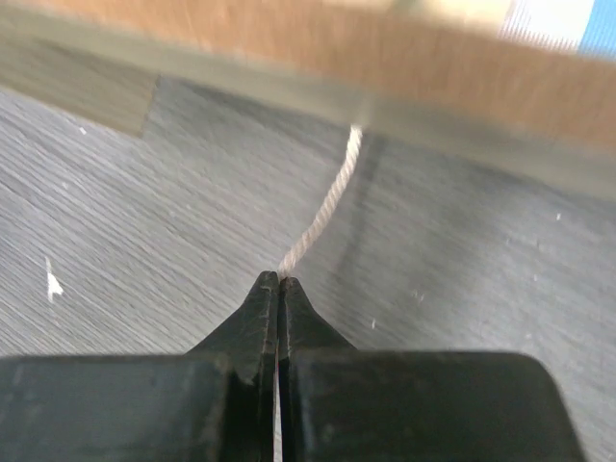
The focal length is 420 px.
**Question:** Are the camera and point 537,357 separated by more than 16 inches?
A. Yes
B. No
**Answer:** B

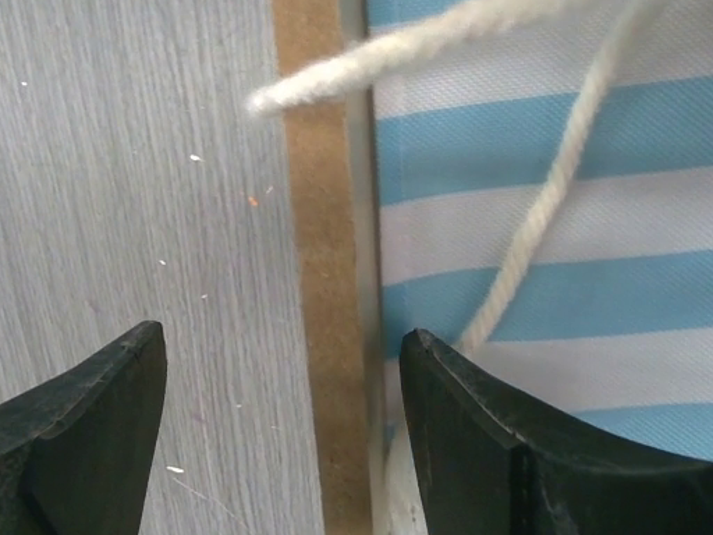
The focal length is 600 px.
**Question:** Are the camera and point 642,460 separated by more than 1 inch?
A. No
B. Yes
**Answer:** B

